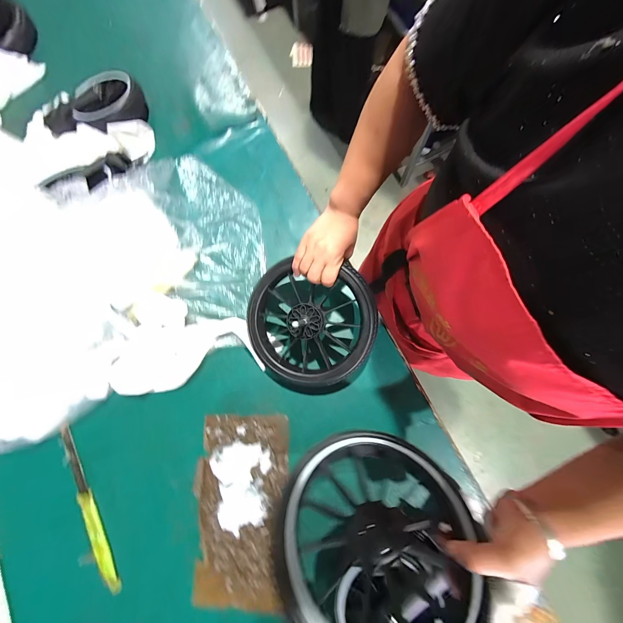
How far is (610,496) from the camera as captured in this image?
0.293 metres

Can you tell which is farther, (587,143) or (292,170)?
(292,170)

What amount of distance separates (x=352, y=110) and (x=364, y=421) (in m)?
1.399

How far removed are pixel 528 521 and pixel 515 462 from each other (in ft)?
3.190

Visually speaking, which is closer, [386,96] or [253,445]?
[386,96]

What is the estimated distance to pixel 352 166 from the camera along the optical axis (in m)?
0.395

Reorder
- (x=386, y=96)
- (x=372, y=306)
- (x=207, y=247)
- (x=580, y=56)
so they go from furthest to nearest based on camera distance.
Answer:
(x=207, y=247) → (x=372, y=306) → (x=386, y=96) → (x=580, y=56)

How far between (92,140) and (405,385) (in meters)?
0.815

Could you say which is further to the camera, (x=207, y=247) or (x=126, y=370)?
(x=207, y=247)

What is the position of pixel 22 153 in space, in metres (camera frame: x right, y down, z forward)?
(-0.616, -0.336, 0.593)

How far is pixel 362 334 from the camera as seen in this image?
467 millimetres

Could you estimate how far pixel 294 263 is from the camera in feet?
1.512

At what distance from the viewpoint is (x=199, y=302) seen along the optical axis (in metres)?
0.536

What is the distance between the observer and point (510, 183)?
18.7 cm

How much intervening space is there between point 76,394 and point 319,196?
1.168 meters

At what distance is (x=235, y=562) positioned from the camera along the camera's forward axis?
1.519 ft

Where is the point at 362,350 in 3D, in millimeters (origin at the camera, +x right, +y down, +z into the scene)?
(85, 65, 466)

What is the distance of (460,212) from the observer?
0.732 ft

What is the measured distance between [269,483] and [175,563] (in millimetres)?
215

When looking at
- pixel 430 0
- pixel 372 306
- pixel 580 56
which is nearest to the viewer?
pixel 580 56

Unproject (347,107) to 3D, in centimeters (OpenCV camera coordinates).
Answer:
(16.8, -94.7, 129.4)

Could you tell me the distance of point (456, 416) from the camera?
1.138 m

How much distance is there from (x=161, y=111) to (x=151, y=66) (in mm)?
254
